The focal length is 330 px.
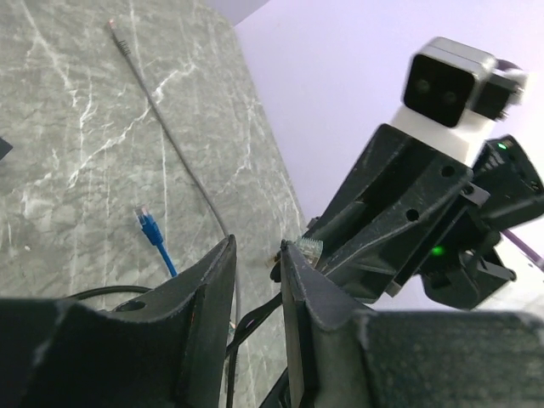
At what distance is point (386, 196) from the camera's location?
0.691ft

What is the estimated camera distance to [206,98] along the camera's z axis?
0.566 meters

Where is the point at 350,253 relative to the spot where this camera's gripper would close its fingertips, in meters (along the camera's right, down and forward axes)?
(0.048, 0.007, 0.026)

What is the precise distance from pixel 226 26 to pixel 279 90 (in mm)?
188

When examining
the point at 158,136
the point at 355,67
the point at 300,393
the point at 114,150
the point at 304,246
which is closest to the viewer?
the point at 300,393

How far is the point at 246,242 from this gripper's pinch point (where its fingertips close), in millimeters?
372

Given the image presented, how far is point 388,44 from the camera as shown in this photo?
68.7cm

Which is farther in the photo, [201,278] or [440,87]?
[440,87]

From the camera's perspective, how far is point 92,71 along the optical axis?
1.192ft

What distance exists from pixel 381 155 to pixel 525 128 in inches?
22.68

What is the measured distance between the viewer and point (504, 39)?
1.986ft

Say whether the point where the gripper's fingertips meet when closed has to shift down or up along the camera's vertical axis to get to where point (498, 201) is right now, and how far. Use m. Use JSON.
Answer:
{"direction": "up", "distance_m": 0.022}

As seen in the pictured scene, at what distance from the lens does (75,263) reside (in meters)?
0.274

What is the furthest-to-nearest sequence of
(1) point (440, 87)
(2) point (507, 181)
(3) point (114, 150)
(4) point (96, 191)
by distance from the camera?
(3) point (114, 150) → (4) point (96, 191) → (2) point (507, 181) → (1) point (440, 87)

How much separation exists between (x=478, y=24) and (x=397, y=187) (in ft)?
2.007

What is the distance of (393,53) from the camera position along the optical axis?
68.4cm

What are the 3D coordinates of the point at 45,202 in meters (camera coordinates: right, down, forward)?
(-0.185, -0.003, 0.270)

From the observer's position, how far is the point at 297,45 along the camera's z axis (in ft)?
2.525

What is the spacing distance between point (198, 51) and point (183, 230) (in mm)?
370

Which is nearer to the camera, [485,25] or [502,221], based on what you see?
[502,221]

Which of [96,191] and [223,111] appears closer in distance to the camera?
[96,191]

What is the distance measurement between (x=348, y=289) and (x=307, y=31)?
0.716 metres

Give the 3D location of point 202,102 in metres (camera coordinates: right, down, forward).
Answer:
(-0.113, -0.172, 0.550)

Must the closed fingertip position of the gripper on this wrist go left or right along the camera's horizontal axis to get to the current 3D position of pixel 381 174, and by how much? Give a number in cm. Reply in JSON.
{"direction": "right", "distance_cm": 7.3}

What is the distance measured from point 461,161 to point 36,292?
1.003 feet

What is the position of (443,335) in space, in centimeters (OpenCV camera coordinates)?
(1.6, 1.2, 3.1)

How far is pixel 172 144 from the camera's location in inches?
17.38
